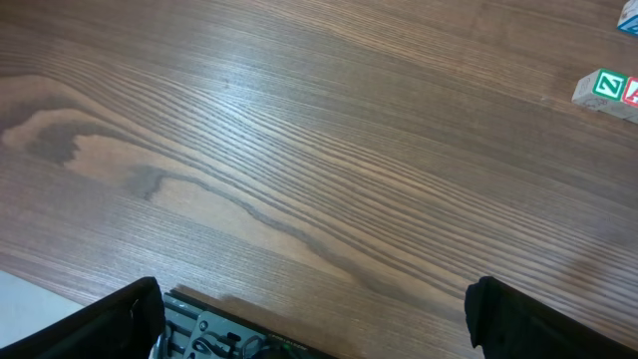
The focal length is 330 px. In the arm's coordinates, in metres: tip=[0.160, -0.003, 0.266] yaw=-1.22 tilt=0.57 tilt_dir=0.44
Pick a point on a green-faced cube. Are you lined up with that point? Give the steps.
Green-faced cube: at (601, 88)
Going straight down, the gripper lands at: (333, 237)
Gap right in the image ≈ 0.285 m
Gap up in the image ≈ 0.162 m
Image right, in the arm's axes = (cos(yaw), sin(yaw)) = (cos(-1.22), sin(-1.22)) = (0.344, -0.939)
Image up, in the arm's axes = (-sin(yaw), cos(yaw)) = (0.939, 0.344)
Move = gap right * image right + gap up * image up = 0.285 * (0.344, -0.939) + 0.162 * (0.939, 0.344) = (0.250, -0.212) m
Target = tip + move = (0.160, -0.003) + (0.250, -0.212) = (0.410, -0.215) m
Length of the move = sqrt(0.250^2 + (-0.212)^2) = 0.328 m
Lined up (within 0.02 m)? 0.328 >= 0.02, so no
